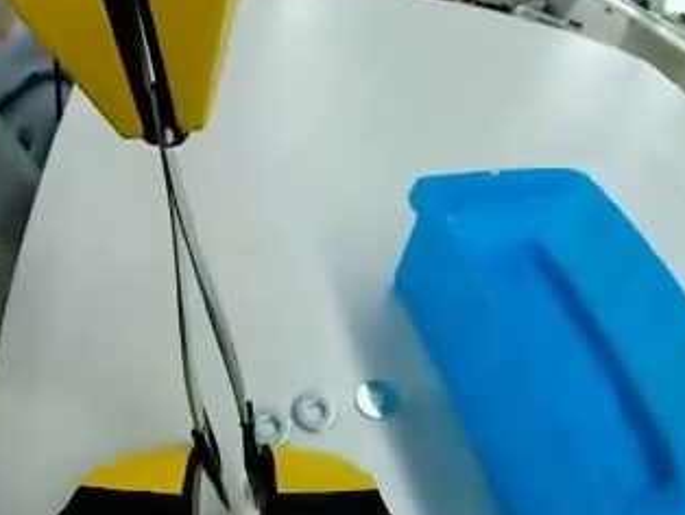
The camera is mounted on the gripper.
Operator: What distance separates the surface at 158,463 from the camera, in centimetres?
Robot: 8.5
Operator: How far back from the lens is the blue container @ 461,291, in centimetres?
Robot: 16.5
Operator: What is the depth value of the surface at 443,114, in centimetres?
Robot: 35.3
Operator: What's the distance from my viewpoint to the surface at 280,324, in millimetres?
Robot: 185
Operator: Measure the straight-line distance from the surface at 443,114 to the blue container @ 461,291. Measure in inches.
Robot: 9.0
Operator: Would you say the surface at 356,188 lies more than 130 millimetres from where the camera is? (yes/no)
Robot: Yes
